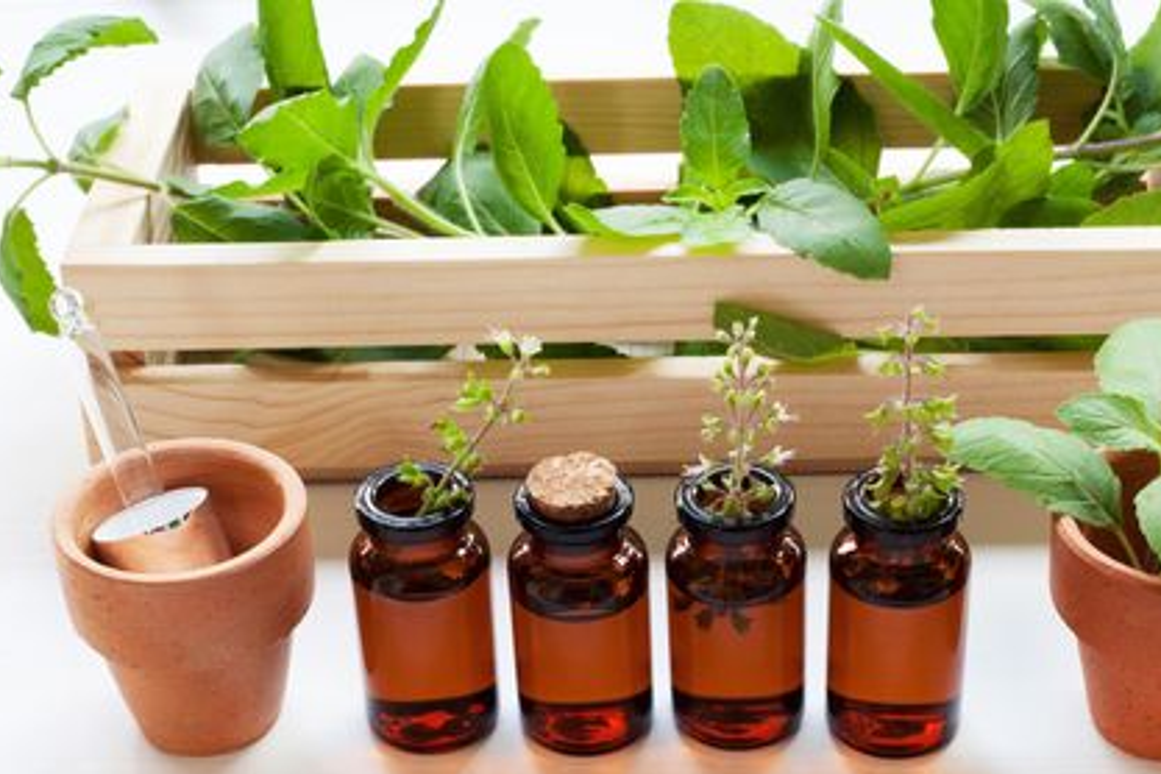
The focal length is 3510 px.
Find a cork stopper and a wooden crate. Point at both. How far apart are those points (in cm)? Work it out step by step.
Cork stopper: pixel (572, 488), depth: about 89.2 cm
Wooden crate: pixel (616, 304), depth: about 100.1 cm
Offset across the image: about 5.3 cm
Depth offset = 100.1 - 89.2 = 10.9 cm
Straight-line distance = sqrt(offset across the image^2 + depth offset^2) = sqrt(5.3^2 + 10.9^2) = 12.1 cm
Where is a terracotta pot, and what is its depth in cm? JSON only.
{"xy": [199, 613], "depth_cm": 90.0}
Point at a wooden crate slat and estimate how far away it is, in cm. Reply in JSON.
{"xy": [666, 285], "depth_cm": 99.6}
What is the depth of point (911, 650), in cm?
91.7
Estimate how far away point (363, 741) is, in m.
0.953
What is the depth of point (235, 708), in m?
0.941
